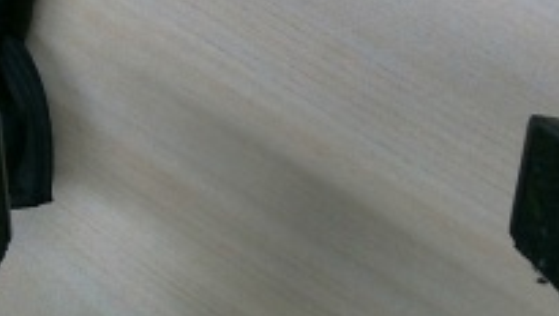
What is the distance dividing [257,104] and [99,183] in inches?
1.74

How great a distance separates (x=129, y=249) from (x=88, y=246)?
0.034ft

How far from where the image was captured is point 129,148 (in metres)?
0.145

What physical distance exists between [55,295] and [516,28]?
5.21 inches

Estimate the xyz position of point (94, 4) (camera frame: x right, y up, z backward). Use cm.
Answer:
(-4.7, 3.9, -14.4)

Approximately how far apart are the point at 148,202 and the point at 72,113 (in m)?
0.030

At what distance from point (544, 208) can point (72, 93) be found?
4.19 inches

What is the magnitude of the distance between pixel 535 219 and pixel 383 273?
61 millimetres

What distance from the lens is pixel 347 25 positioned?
5.88 inches

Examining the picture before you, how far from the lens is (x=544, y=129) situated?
92 millimetres

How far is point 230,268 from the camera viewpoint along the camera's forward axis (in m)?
0.149

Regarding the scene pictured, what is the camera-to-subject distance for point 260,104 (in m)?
0.148

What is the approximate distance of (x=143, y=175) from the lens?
0.478 ft

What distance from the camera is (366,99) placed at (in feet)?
0.492

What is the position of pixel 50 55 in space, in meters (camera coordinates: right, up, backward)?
(-0.058, 0.026, -0.143)

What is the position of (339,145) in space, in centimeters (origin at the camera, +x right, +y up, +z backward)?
(1.4, 0.3, -15.0)

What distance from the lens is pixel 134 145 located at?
0.145 meters

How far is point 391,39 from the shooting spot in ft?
0.493
